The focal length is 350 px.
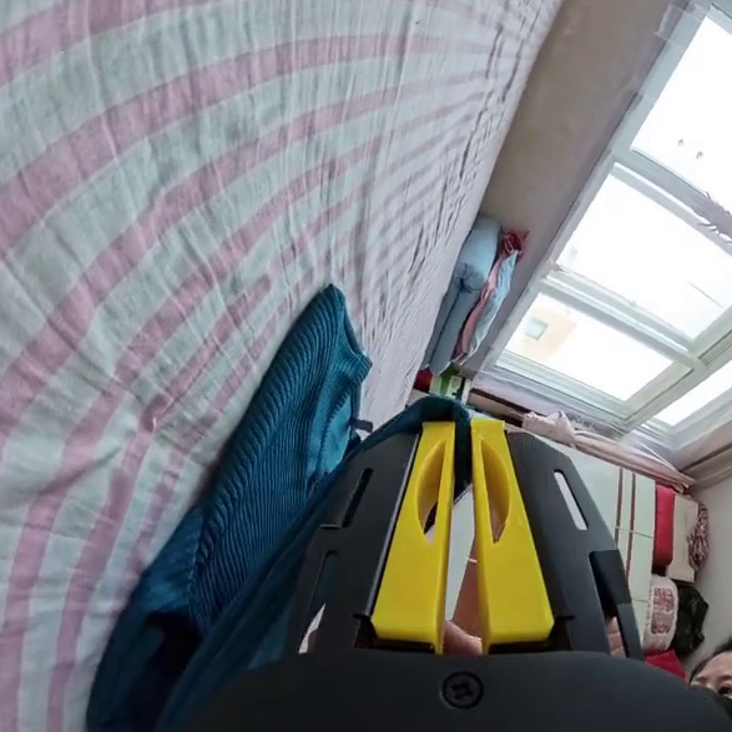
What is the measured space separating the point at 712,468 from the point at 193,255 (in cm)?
402.3

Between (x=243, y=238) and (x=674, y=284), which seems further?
(x=674, y=284)

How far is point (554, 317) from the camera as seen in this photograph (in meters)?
2.43

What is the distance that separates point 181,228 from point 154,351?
0.05 meters

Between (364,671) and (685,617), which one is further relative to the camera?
(685,617)

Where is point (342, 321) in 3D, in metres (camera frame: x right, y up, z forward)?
(-0.023, 0.042, 0.334)

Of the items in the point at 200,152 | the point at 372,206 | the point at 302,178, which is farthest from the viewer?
the point at 372,206

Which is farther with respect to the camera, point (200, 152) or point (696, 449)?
point (696, 449)

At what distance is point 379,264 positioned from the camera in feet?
1.36

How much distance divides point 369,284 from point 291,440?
204 mm

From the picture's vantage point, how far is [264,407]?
0.798ft

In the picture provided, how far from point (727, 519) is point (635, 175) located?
302.5cm

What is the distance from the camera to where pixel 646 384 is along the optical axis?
2511 millimetres

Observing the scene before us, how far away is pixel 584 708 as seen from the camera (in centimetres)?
2.9

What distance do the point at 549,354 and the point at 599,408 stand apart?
72.9cm

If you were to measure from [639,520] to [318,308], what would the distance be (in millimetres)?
3027

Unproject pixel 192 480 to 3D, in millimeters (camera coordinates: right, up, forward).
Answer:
(-108, -64, 195)

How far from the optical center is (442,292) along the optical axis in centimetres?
128.5

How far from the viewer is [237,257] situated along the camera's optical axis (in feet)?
0.56

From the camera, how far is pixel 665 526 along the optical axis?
1.98m

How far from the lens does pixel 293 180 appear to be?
0.18m

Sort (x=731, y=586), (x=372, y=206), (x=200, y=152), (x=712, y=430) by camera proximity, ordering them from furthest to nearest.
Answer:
(x=712, y=430) → (x=731, y=586) → (x=372, y=206) → (x=200, y=152)

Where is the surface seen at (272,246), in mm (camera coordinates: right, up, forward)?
(-55, 69, 198)
